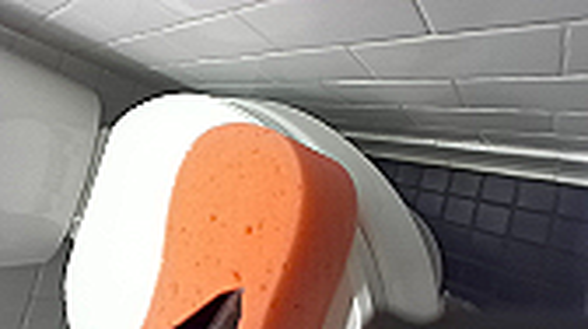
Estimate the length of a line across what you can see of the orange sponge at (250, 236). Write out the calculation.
Actual size: about 11.4 cm
Endpoints: (171, 220), (345, 257)
Size in the image = sqrt((345 - 171)^2 + (257 - 220)^2) = 178 px
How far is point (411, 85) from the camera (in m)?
0.337
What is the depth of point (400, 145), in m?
0.583
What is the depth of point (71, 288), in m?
0.418
